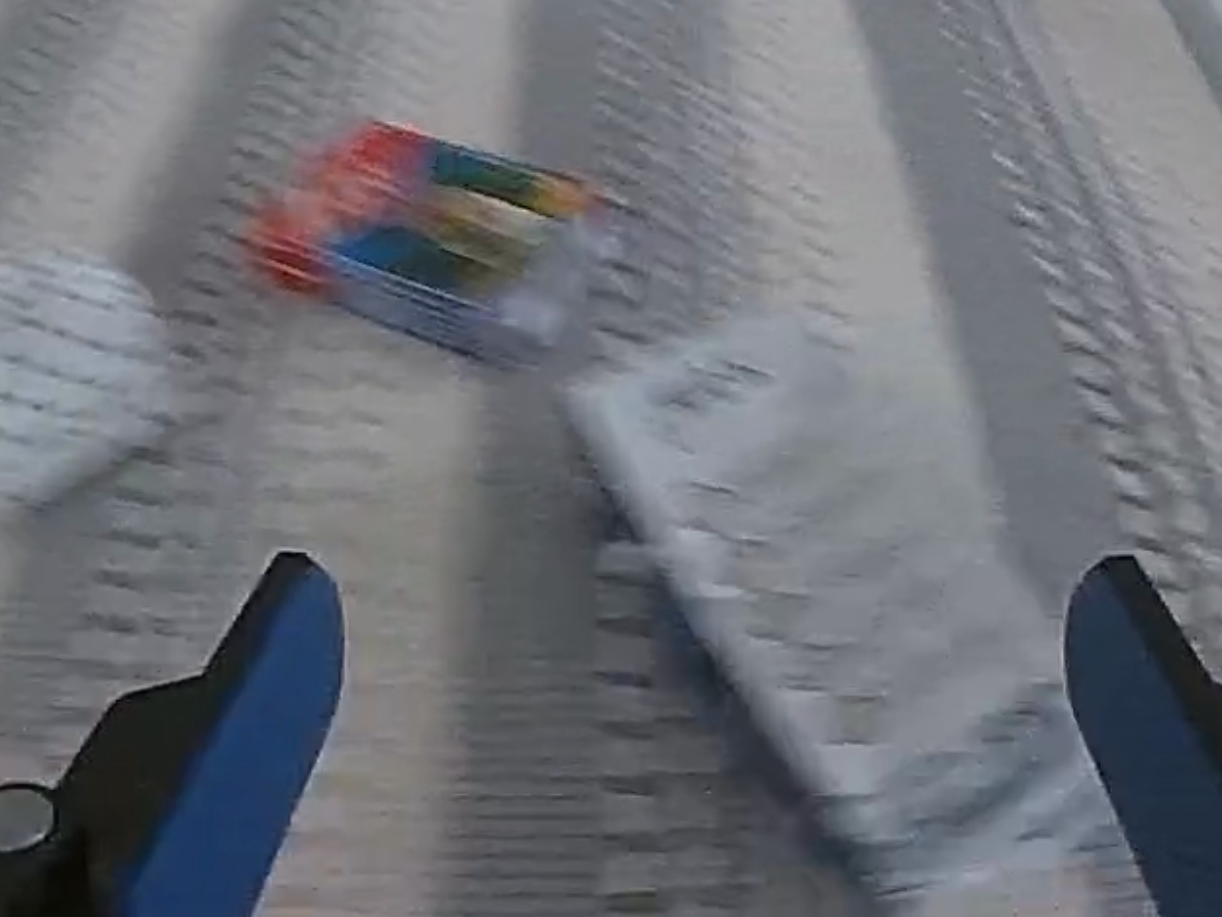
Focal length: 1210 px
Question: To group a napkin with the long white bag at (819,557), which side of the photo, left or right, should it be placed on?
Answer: right

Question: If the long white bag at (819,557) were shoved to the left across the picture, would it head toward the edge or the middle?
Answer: the middle

